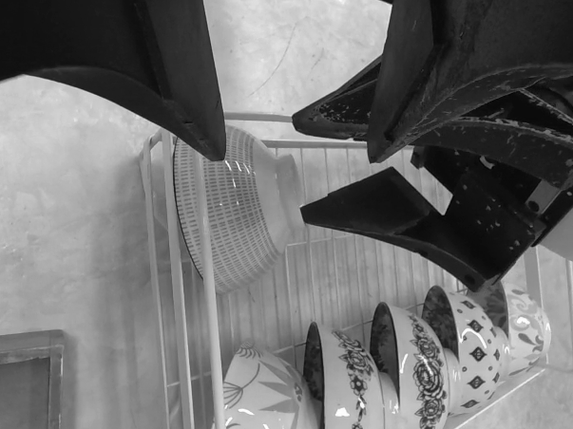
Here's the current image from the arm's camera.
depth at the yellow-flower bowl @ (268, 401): 20.9 centimetres
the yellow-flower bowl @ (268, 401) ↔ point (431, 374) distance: 12.5 centimetres
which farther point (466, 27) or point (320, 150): point (320, 150)
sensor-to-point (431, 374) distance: 26.2 centimetres
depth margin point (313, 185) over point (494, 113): 23.9 centimetres
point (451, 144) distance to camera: 16.2 centimetres
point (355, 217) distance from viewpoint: 24.2 centimetres
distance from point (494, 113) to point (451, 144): 2.0 centimetres
